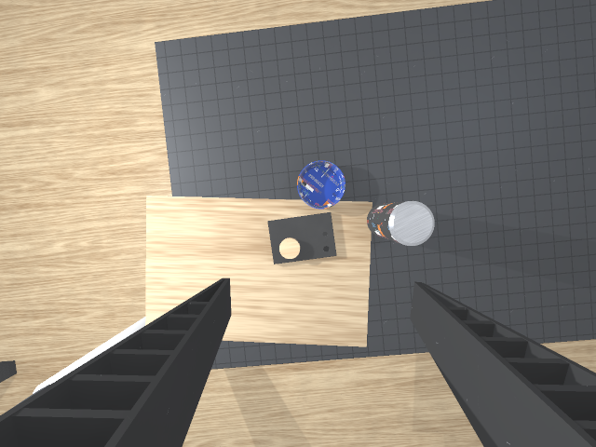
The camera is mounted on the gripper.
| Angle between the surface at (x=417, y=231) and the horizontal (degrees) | 0 |
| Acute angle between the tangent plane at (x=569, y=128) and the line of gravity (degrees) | 90 |
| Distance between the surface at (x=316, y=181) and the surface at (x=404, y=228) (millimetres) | 177 |
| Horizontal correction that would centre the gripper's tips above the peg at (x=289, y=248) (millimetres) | 41 |
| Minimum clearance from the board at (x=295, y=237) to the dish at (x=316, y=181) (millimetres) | 9 |
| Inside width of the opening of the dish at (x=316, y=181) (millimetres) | 72 |
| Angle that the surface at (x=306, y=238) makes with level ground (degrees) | 0 |
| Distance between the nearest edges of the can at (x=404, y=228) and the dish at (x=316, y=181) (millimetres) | 52 |
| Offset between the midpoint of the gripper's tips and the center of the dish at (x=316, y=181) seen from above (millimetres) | 79 |
